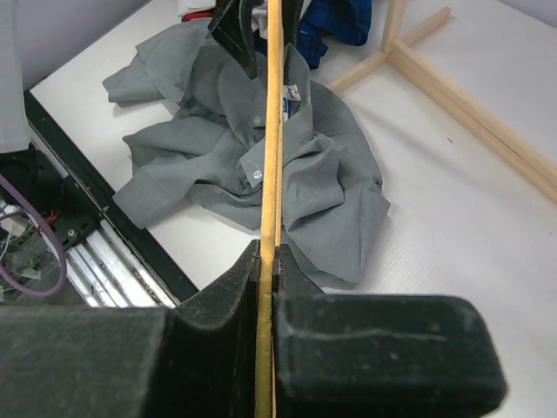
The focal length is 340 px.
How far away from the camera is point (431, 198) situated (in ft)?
1.577

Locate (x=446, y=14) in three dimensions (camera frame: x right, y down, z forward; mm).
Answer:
(278, -330, 582)

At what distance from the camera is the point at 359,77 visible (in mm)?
564

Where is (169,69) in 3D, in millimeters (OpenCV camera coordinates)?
(-200, -237, 587)

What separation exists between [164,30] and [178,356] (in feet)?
2.317

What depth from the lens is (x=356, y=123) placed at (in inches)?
19.28

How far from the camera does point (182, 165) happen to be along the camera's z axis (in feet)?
1.533

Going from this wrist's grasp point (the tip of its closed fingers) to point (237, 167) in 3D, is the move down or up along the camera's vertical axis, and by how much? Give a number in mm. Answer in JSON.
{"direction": "up", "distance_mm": 72}

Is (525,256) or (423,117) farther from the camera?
(423,117)

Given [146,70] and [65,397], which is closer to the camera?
[65,397]

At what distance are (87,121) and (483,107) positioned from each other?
0.644m

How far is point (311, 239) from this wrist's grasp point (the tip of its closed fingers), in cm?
25.2

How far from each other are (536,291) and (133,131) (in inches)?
25.18

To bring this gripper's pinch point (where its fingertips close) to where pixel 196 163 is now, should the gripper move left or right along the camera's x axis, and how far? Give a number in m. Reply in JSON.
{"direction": "left", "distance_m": 0.117}

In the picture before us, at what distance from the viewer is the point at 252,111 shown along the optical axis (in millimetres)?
515

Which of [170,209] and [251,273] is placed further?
[170,209]

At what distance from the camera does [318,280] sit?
44.1 cm

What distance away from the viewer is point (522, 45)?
55.8 centimetres

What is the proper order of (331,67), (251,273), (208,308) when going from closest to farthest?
(208,308), (251,273), (331,67)

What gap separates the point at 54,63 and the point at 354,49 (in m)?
0.602

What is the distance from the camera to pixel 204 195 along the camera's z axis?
492mm

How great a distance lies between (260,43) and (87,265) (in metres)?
0.456

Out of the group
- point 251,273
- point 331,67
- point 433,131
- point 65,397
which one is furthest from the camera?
point 331,67

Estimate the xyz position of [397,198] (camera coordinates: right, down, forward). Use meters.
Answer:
(0.160, -0.012, 0.487)

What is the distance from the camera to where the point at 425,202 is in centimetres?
47.9

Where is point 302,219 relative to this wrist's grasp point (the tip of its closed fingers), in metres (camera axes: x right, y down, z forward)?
(0.023, -0.001, 0.255)

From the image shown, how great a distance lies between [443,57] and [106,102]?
595mm
